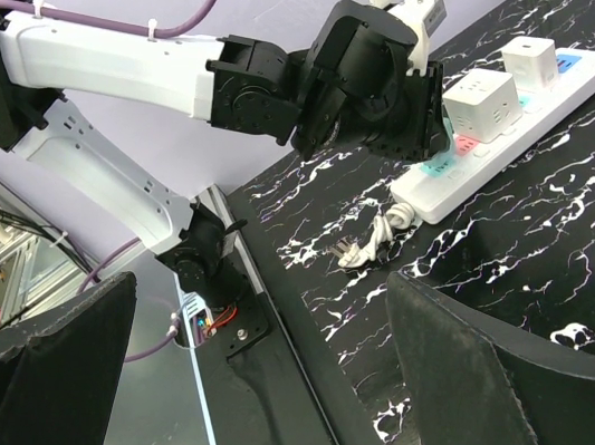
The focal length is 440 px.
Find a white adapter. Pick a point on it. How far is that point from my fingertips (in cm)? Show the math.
Where the fingertips would meet: at (259, 282), depth ≈ 14.9 cm
White adapter: at (481, 104), depth ≈ 49.5 cm
Forward = object depth - fingertip depth = 49.5 - 14.9 = 34.6 cm
Right of the fingertips ≈ 24.9 cm
Down from the fingertips ≈ -15.8 cm
Distance = sqrt(forward^2 + right^2 + down^2) = sqrt(34.6^2 + 24.9^2 + (-15.8)^2) = 45.5 cm
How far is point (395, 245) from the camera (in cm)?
53.9
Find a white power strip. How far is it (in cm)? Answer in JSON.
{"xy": [440, 184], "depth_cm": 52.5}
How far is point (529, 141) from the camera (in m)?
0.520
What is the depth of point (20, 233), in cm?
121.9
